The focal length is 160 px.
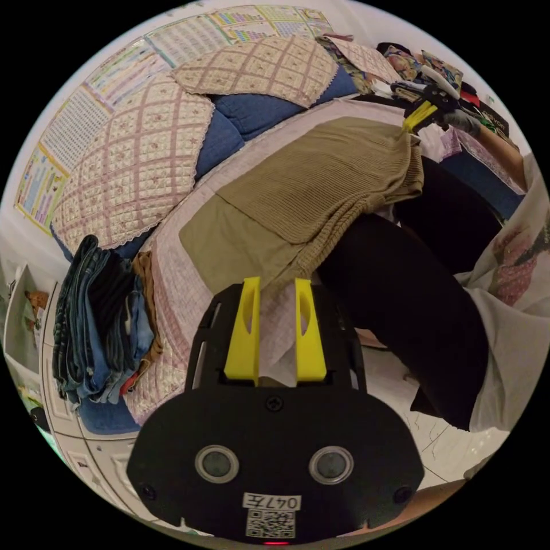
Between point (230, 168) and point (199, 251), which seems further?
point (230, 168)

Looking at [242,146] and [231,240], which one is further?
[242,146]

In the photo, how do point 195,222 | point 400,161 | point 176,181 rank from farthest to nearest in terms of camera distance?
point 176,181 > point 195,222 > point 400,161

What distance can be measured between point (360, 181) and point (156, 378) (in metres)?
1.31

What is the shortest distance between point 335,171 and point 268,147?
636 millimetres

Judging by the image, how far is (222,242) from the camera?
620 millimetres

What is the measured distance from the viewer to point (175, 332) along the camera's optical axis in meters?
0.62

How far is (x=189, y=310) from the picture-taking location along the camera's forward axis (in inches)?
24.65

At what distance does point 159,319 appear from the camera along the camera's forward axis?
68.8 centimetres

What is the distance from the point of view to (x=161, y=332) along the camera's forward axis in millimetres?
657

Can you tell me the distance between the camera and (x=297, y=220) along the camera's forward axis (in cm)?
55.4

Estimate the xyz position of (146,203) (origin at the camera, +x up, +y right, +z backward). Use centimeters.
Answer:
(59.2, -101.0, -90.8)

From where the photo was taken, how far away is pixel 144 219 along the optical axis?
963 mm

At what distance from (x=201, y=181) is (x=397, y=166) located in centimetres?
131.4

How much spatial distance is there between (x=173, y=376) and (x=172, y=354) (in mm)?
115

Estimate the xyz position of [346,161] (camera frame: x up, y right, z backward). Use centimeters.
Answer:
(54.8, 31.5, -59.1)

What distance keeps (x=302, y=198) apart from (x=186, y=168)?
1.01 metres

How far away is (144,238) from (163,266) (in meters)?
0.59

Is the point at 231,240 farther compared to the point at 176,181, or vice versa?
the point at 176,181

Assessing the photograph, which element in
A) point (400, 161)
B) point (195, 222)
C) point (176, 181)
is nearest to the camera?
point (400, 161)

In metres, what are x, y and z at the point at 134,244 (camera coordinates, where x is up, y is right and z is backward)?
(0.295, -1.192, -1.011)

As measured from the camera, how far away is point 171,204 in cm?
103.9

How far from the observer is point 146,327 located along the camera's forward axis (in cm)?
60.6
